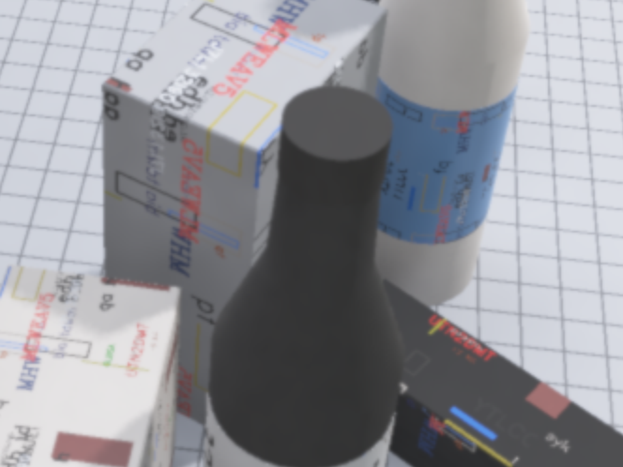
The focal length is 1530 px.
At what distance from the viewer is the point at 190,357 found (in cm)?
59.5

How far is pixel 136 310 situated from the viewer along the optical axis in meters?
0.530

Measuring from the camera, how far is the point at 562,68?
2.626 feet

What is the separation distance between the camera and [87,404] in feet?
1.641

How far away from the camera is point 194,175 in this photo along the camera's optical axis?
20.70 inches

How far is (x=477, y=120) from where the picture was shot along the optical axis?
1.967 ft

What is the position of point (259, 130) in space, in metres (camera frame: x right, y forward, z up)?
(-0.017, 0.509, 0.034)

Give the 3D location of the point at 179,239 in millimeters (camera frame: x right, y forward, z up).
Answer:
(-48, 552, -2)

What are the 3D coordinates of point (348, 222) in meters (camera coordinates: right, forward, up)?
(0.010, 0.416, 0.003)

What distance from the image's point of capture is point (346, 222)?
1.363 feet

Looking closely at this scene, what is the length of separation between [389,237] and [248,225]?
0.435 ft

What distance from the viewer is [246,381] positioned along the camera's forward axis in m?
0.454

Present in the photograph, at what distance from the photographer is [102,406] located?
500mm
